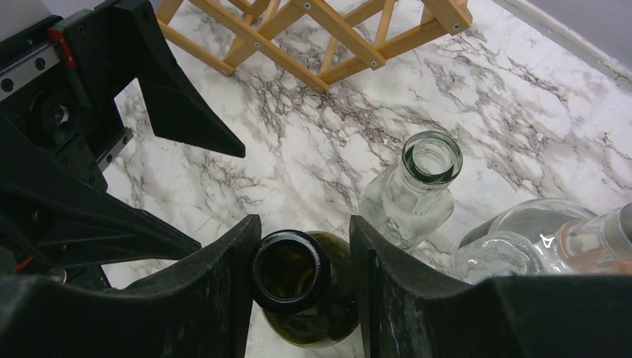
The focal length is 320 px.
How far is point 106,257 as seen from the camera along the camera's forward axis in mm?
187

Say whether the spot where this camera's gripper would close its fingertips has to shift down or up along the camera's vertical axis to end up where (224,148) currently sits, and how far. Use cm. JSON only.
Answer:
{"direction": "up", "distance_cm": 4.5}

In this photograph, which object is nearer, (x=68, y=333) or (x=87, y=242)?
(x=68, y=333)

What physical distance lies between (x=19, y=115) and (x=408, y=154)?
197 millimetres

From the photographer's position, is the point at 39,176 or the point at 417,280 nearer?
the point at 417,280

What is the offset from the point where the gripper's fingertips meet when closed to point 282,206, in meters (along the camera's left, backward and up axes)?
(0.041, -0.277, -0.015)

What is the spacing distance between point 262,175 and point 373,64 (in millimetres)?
202

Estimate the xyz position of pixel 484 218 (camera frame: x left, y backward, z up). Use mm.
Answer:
(-207, -398, -47)

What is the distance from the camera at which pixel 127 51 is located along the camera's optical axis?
0.208 m

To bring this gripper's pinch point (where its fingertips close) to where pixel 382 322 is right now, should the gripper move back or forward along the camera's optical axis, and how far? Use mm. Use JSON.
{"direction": "back", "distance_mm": 72}

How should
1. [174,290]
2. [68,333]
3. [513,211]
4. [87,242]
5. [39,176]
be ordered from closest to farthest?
[68,333] < [174,290] < [39,176] < [87,242] < [513,211]

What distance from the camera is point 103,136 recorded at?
218 millimetres

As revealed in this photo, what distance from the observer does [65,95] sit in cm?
18.4

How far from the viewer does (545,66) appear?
468 millimetres

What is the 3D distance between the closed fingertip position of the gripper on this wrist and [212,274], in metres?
0.070

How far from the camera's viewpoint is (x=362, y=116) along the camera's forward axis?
463mm

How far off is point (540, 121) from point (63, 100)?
51.8 cm

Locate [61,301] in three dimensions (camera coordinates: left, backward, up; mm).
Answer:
(31, -38, -15)

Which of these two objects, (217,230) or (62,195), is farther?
(217,230)

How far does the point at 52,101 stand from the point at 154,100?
2.53 inches

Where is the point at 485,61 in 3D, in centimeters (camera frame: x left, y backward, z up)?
(-25.1, -47.9, 17.8)

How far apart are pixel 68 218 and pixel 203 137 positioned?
10.6cm

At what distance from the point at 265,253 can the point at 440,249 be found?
32.5cm

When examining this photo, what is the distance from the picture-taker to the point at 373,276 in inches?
3.53

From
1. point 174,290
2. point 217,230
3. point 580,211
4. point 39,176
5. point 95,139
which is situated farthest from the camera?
point 217,230

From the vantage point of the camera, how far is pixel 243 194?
17.19 inches

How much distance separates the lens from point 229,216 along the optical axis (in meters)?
0.428
